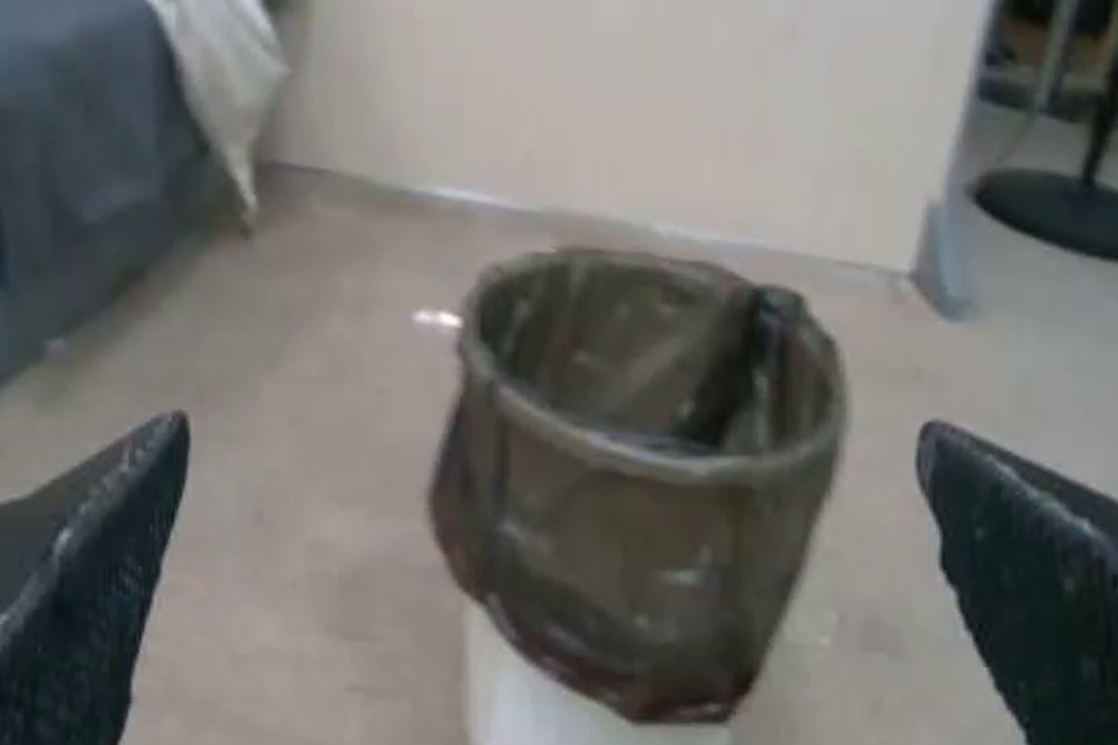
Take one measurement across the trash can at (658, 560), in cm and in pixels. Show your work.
True size: about 22.7 cm
Endpoints: (431, 518), (793, 585)
Size in pixels = sqrt((793 - 431)^2 + (585 - 518)^2) = 368 px
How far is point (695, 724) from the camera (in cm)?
51.5
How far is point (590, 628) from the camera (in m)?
0.50
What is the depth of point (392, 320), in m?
1.15
